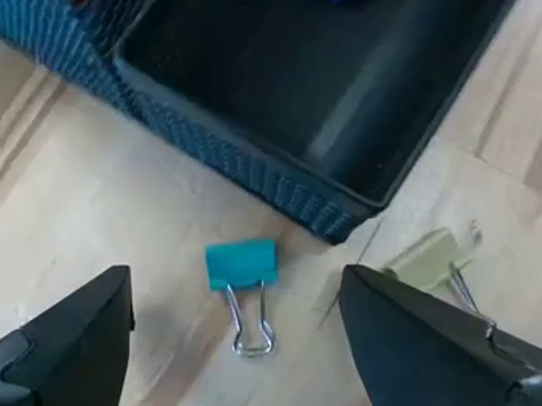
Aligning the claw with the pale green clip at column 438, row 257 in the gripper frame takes 4.2cm right and 0.6cm up.
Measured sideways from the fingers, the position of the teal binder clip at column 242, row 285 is 0.1cm left.
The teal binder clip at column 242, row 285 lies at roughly 11.2cm from the camera.
